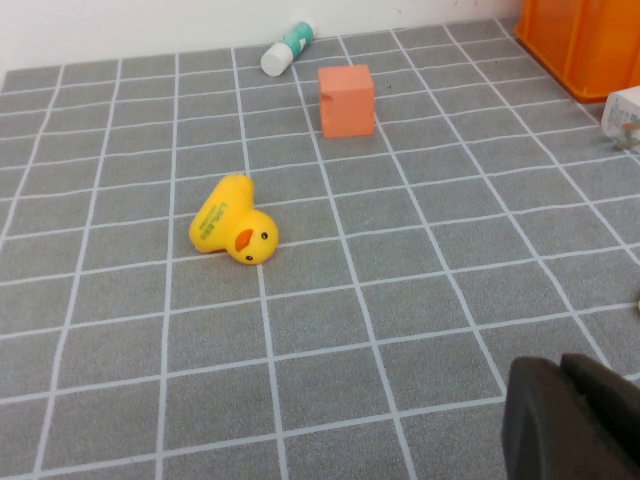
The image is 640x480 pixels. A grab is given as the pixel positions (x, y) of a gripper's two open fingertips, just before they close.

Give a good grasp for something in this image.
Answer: [[173, 252], [295, 230]]

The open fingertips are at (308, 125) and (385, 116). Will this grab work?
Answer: Yes

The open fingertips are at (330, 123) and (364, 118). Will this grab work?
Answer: No

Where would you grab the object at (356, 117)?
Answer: [[306, 116], [385, 111]]

